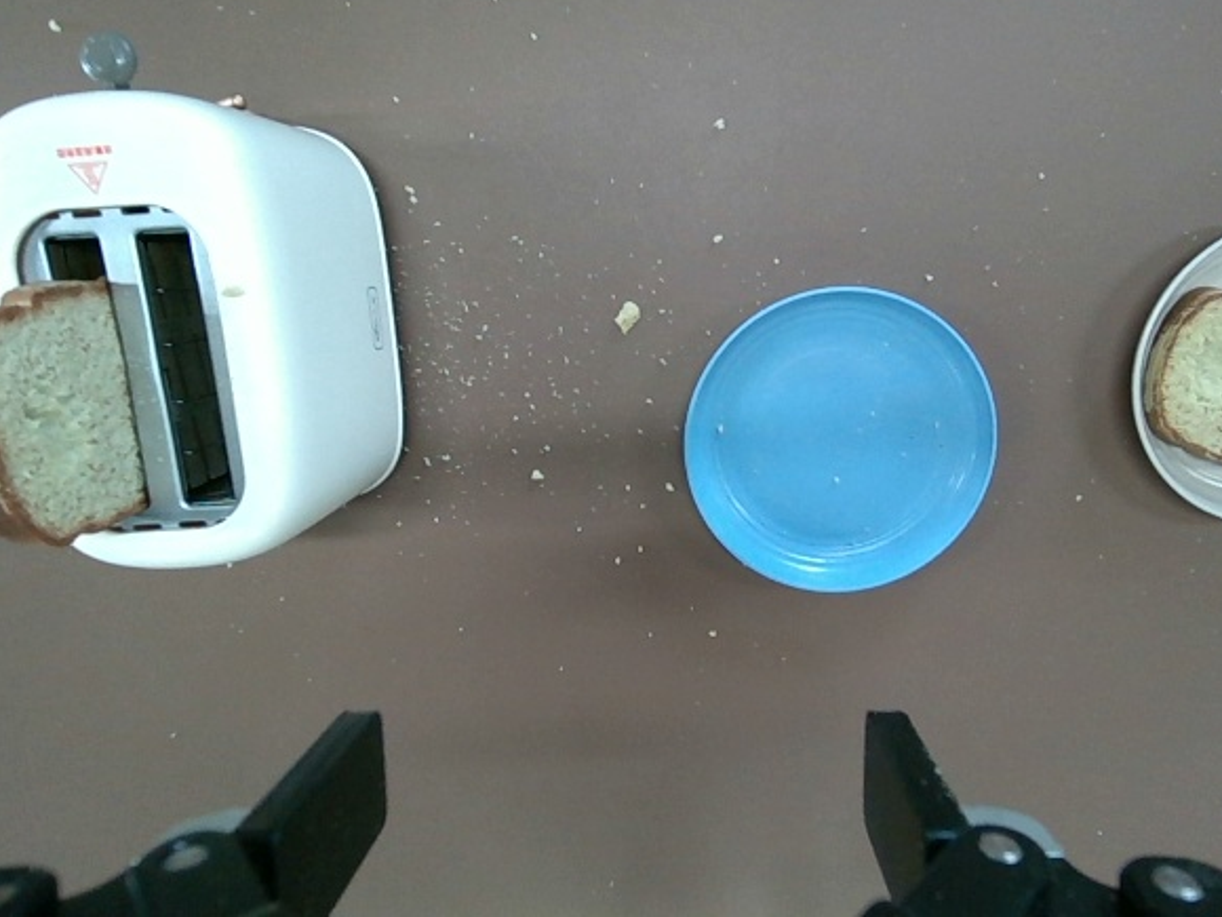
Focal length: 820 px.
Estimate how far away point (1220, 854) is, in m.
0.596
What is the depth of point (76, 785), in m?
0.593
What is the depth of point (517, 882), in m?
0.608
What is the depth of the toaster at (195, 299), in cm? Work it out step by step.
Physical size: about 21.2 cm
Opposite edges: (172, 96), (226, 561)
Size in the image = sqrt((226 - 172)^2 + (561 - 96)^2) = 468 px
Distance = focal length * physical size / size in the image = 820 * 21.2 / 468 = 37.1 cm
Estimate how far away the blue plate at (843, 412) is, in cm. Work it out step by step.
Physical size: about 19.6 cm
Opposite edges: (685, 439), (995, 439)
Size in the image = 995 - 685 = 310 px
Distance = focal length * physical size / size in the image = 820 * 19.6 / 310 = 51.8 cm
